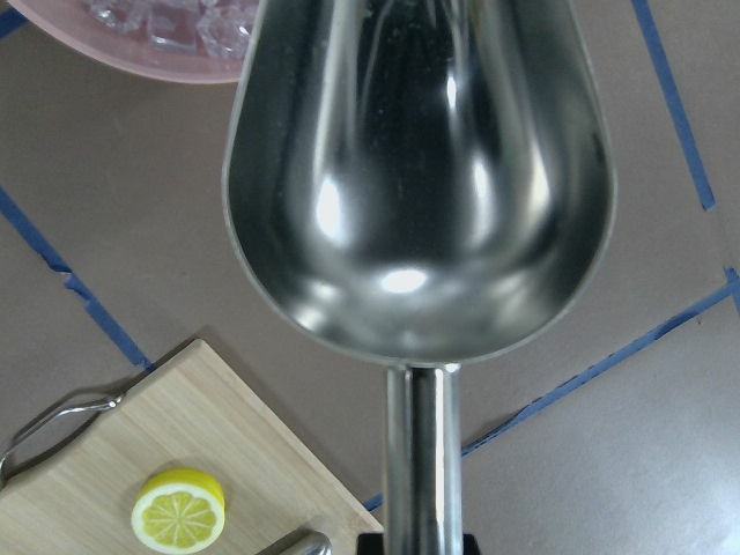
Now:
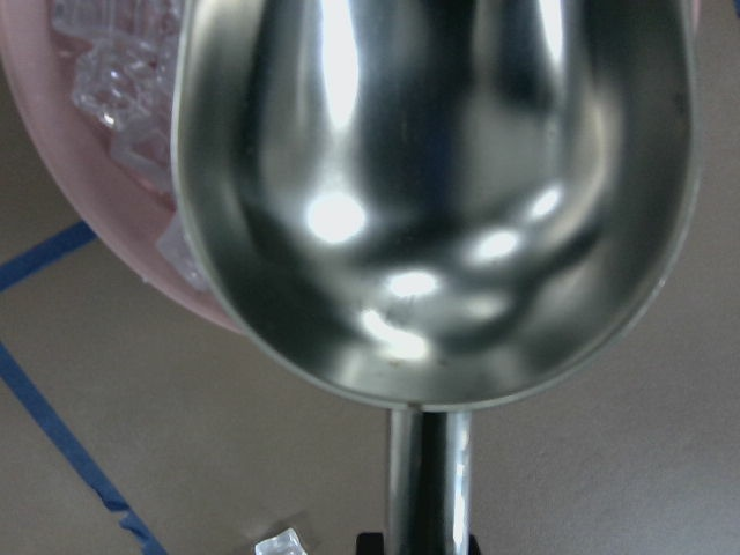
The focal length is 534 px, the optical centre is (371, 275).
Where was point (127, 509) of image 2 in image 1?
[70, 273]
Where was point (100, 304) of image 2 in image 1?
[27, 89]
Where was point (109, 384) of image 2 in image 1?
[43, 162]
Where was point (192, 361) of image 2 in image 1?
[111, 142]
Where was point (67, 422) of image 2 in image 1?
[11, 195]
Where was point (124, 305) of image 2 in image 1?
[48, 90]
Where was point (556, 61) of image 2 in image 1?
out of view
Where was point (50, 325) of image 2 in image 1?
out of view
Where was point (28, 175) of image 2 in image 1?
out of view
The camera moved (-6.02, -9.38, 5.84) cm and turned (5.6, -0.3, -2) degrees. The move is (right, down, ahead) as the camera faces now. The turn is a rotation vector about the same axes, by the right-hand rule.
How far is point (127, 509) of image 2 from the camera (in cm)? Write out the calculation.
Same point in image 1: (70, 273)
Lens distortion: small
Corrected for the turn = (70, 273) rotated by (-5.6, 0.3, 2) degrees = (72, 315)
Shift in y = 315 - 509 = -194 px
Pixels from centre = 315 - 275 = 40 px
Depth = (focal length * move down - pixels from centre * move ahead) / shift = (534 * (-9.38) - 40 * 5.84) / (-194) = (-5008.92 - 233.6) / (-194) = -5242.52 / (-194) = 27.0 cm
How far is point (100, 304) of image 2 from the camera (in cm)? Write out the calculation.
Same point in image 1: (27, 89)
Lens distortion: small
Corrected for the turn = (27, 89) rotated by (-5.6, 0.3, 2) degrees = (47, 135)
Shift in y = 135 - 304 = -169 px
Pixels from centre = 135 - 275 = -140 px
Depth = (focal length * move down - pixels from centre * move ahead) / shift = (534 * (-9.38) - (-140) * 5.84) / (-169) = (-5008.92 - (-817.6)) / (-169) = -4191.32 / (-169) = 24.8 cm
